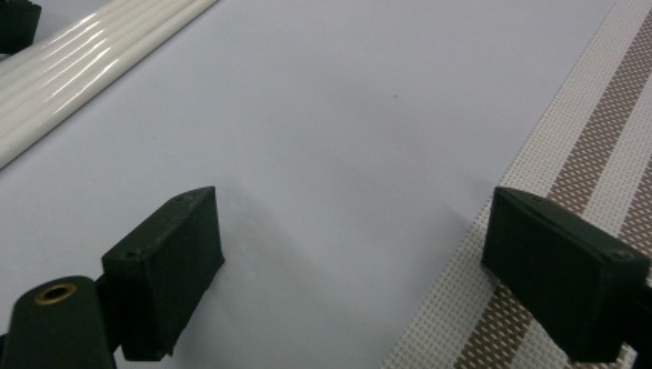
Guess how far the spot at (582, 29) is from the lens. 6 in from the camera.
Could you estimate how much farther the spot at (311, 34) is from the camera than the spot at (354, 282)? My estimate is 2 in.
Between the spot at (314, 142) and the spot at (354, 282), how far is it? Approximately 2 in.
